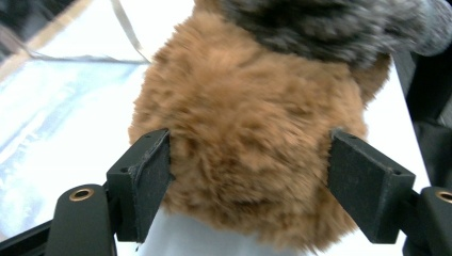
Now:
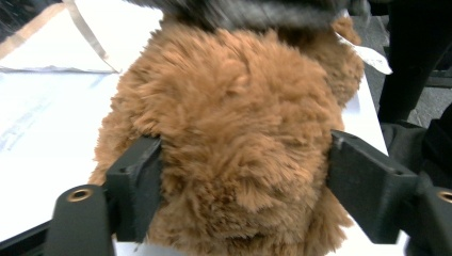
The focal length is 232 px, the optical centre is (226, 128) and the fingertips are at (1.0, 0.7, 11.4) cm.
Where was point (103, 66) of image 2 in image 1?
[137, 56]
